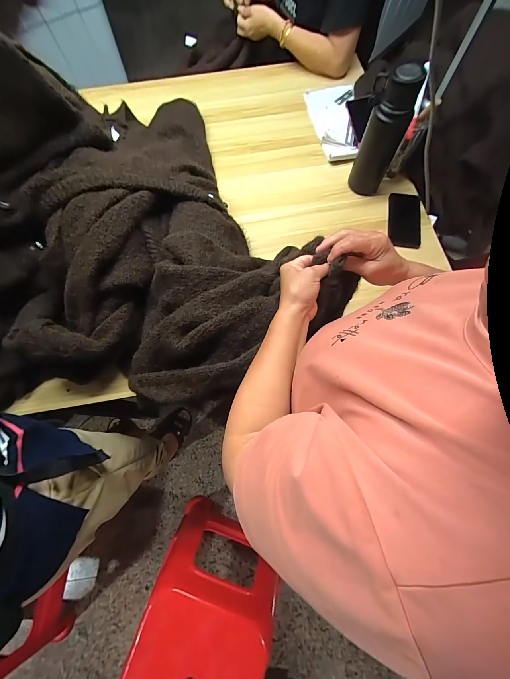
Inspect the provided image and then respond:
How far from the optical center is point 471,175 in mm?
676

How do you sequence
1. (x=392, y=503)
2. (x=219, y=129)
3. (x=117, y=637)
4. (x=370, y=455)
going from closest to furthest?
(x=392, y=503) → (x=370, y=455) → (x=219, y=129) → (x=117, y=637)

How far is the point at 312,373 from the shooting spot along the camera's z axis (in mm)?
277

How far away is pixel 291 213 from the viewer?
71.4cm

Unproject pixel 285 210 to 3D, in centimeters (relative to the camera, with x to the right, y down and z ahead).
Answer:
(8.0, -34.1, 72.0)

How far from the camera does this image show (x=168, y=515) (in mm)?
1105

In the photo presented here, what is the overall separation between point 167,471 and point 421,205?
1.287 metres

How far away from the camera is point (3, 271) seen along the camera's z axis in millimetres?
478

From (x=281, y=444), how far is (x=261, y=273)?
0.361 metres

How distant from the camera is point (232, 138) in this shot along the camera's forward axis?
79.8cm

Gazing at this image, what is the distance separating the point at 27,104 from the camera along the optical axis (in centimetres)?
45.3

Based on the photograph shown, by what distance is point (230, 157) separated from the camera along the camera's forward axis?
76.8 cm

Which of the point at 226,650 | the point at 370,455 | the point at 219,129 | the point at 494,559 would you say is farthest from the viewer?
the point at 219,129

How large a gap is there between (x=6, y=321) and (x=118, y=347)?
0.688ft

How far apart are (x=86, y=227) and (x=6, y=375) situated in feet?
1.085

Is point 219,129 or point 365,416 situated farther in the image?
point 219,129

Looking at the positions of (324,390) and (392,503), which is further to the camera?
(324,390)

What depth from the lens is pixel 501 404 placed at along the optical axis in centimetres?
14.4

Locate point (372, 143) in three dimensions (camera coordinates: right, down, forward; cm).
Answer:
(26.3, -44.1, 61.2)

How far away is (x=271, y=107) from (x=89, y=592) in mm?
1803

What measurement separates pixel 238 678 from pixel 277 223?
106.9 cm

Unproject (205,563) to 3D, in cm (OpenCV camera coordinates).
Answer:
(-19.2, 86.6, 105.4)

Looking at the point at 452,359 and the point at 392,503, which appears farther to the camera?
the point at 452,359
